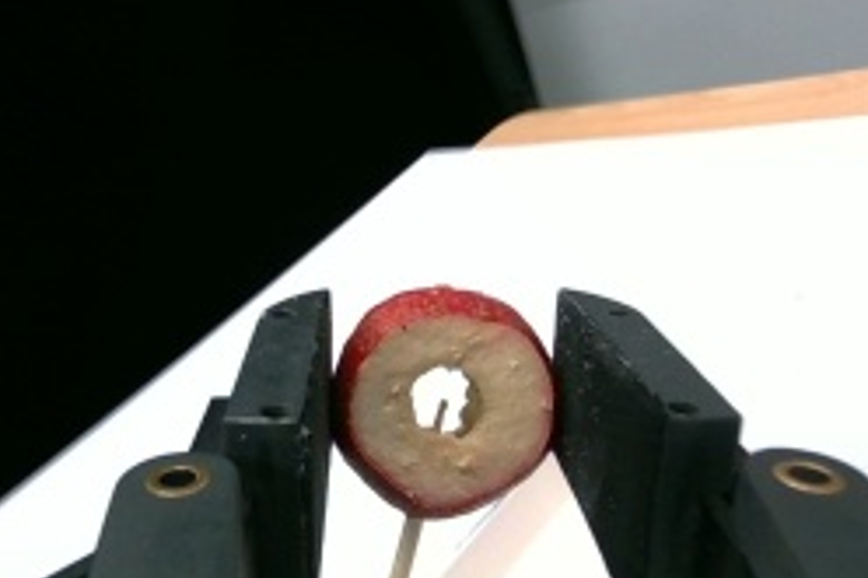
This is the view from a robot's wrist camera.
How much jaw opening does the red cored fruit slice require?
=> 0.023m
